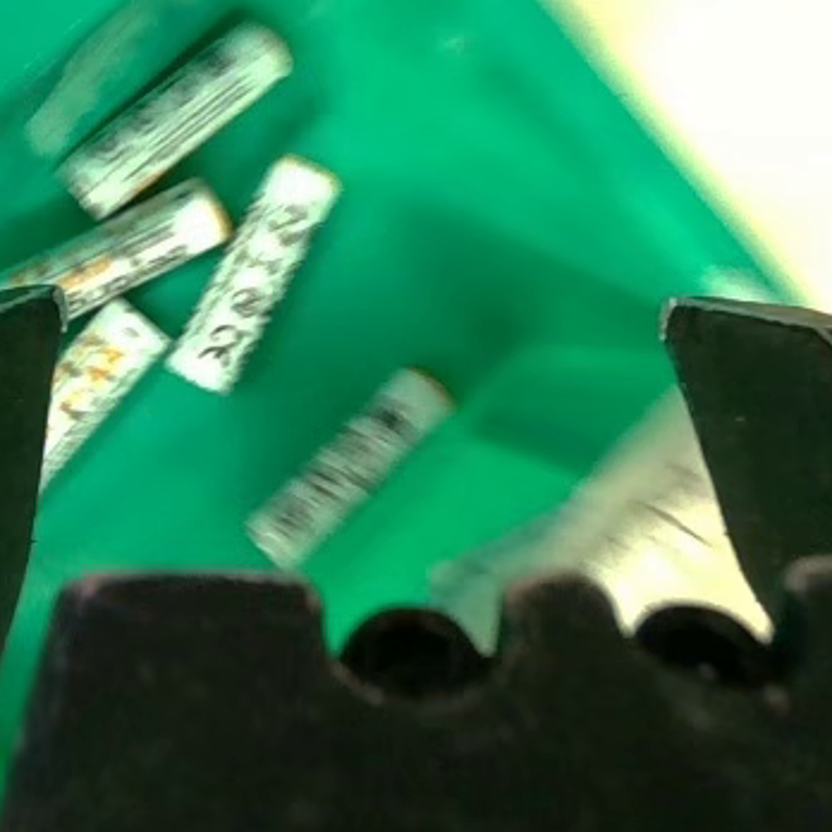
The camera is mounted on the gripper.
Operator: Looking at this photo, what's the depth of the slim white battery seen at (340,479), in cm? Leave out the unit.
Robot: 19.4
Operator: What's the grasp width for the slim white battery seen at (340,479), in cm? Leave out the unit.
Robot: 1.3
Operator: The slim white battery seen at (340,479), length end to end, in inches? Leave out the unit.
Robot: 1.9
